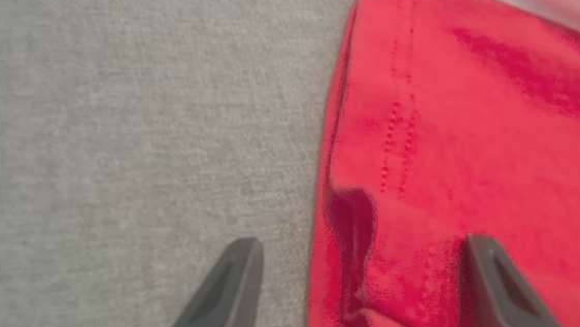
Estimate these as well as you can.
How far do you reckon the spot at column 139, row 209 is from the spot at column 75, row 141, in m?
Approximately 0.023 metres.
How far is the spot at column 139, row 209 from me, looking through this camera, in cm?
Approximately 11.3 centimetres.
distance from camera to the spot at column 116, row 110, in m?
Approximately 0.130 metres.
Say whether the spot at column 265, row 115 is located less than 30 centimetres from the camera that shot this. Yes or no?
Yes.
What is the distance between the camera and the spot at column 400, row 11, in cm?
Approximately 14.6 centimetres.
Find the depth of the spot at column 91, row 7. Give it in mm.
Approximately 153 millimetres.
